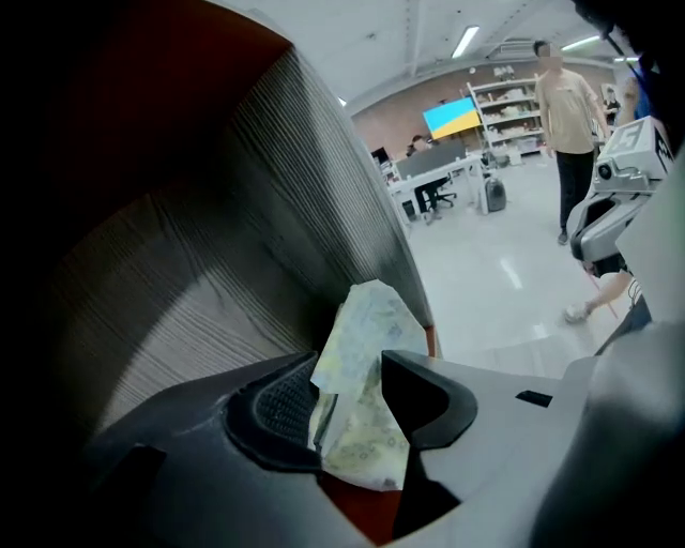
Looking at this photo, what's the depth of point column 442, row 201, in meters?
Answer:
2.480
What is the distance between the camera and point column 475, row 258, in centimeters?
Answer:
138.5
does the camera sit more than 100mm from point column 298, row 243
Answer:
Yes.
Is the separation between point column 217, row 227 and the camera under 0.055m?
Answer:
No.
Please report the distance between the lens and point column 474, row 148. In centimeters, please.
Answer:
276.8
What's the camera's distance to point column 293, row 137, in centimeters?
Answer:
8.0
